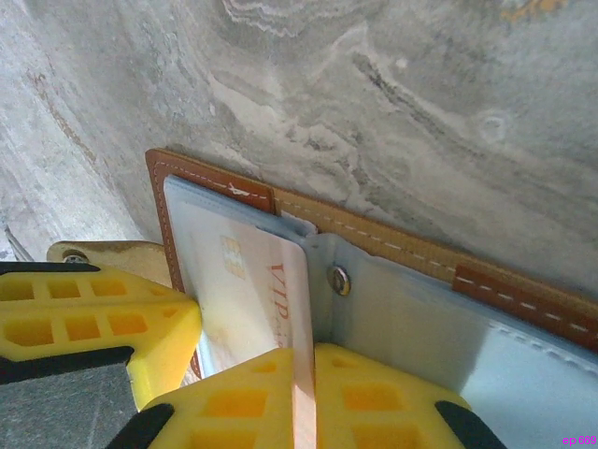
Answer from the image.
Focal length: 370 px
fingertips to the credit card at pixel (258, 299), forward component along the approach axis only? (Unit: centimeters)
about 1.3 cm

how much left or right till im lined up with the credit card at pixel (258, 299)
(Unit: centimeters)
left 1.3 cm

